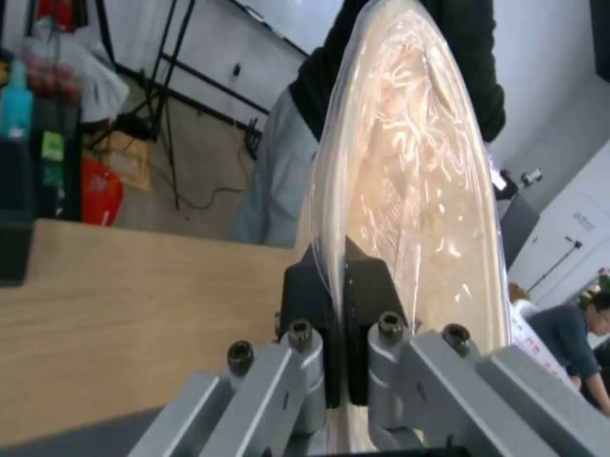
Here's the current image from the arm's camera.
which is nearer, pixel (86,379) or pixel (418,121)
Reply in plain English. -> Of pixel (86,379) and pixel (418,121), the shallower in depth is pixel (418,121).
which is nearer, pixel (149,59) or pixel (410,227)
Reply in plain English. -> Of pixel (149,59) and pixel (410,227), the shallower in depth is pixel (410,227).
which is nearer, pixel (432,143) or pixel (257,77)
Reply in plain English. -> Of pixel (432,143) and pixel (257,77), the shallower in depth is pixel (432,143).
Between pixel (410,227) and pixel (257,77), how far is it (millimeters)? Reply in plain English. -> Pixel (257,77) and pixel (410,227) sit about 2971 mm from each other.
